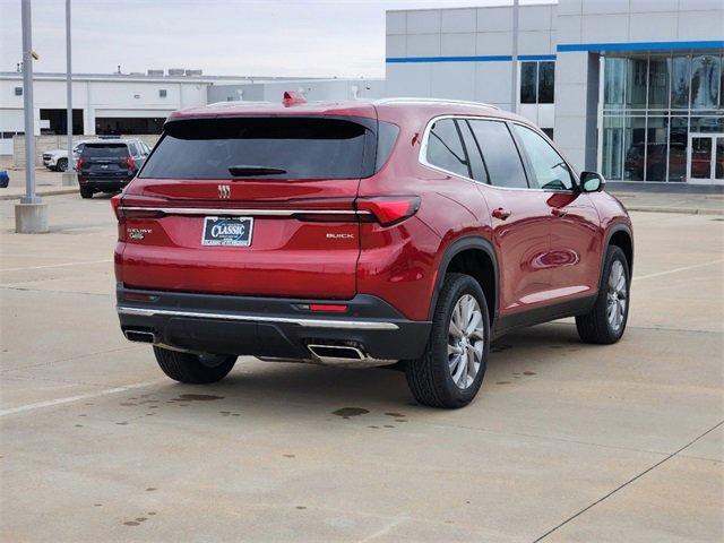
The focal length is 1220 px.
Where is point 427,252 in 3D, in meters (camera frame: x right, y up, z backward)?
(0.37, 0.11, -6.90)

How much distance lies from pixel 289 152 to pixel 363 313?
1067 mm

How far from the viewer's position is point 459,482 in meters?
5.76

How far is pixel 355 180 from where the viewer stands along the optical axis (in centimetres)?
676

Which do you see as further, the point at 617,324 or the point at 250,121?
the point at 617,324

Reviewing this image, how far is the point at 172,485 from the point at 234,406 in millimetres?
1823

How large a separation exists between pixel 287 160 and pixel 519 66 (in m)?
52.7

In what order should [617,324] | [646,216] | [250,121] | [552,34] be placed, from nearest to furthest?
[250,121]
[617,324]
[646,216]
[552,34]

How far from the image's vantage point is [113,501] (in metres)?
5.43

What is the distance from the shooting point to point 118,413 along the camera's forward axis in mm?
7277

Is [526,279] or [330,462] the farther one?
[526,279]

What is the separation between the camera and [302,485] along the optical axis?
18.7 ft

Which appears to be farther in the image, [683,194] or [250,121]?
[683,194]

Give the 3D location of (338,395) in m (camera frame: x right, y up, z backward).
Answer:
(-0.15, -0.80, -7.87)

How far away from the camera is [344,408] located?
7.45 m

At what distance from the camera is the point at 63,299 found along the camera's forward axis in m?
12.6

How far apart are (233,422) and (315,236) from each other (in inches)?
47.3

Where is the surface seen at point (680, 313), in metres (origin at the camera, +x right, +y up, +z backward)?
(3.06, -0.41, -11.68)

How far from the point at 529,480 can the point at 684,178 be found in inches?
1795

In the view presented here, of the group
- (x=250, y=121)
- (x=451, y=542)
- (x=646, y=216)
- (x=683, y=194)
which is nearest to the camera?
(x=451, y=542)

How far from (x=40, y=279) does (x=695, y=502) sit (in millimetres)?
10472

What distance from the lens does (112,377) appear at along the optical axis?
8.46 m

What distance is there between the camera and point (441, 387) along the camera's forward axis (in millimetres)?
7121
